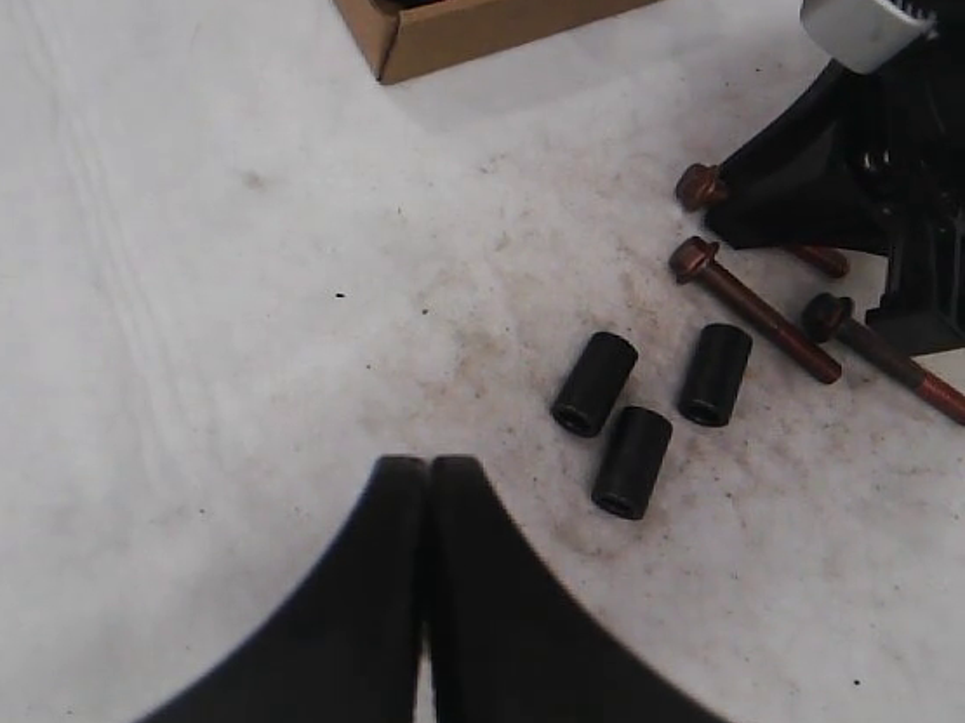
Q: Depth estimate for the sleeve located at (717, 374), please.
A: Around 30.0 cm.
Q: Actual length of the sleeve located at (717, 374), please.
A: Around 3.7 cm.
